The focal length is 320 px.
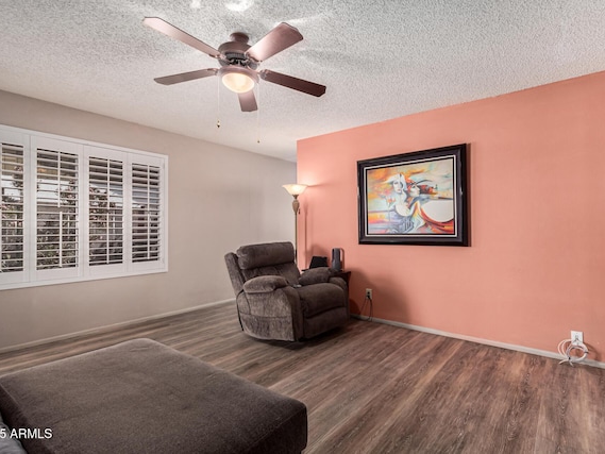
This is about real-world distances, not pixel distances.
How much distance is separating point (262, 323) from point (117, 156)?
2668 millimetres

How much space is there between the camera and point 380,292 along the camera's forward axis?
3994 mm

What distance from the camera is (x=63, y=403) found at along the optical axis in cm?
134

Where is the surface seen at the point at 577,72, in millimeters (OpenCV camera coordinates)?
(2324, -1299, 2628)

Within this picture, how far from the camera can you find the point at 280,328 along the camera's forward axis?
322 cm

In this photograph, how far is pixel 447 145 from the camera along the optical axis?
3.44 m

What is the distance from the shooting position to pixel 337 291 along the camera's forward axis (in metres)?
3.59

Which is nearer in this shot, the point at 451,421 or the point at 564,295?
the point at 451,421

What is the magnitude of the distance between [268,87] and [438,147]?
1909 millimetres

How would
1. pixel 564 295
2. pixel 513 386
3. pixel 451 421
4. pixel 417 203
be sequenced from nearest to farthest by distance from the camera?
pixel 451 421, pixel 513 386, pixel 564 295, pixel 417 203

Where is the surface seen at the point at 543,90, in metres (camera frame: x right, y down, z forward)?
(2.21, -1.24, 2.87)

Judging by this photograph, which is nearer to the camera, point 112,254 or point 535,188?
point 535,188

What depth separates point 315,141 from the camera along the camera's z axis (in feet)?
15.4

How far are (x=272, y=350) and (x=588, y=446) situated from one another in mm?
2349

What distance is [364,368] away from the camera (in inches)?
105

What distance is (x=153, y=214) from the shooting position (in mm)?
4372

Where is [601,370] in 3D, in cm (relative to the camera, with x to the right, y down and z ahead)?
(243, 116, 252)

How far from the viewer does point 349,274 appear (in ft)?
13.6

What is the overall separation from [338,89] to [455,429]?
2840 mm

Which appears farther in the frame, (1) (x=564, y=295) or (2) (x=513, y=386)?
(1) (x=564, y=295)

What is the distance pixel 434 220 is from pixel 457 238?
1.01 feet

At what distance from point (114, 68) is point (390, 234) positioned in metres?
3.16

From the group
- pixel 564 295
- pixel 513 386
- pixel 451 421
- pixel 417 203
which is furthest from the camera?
pixel 417 203
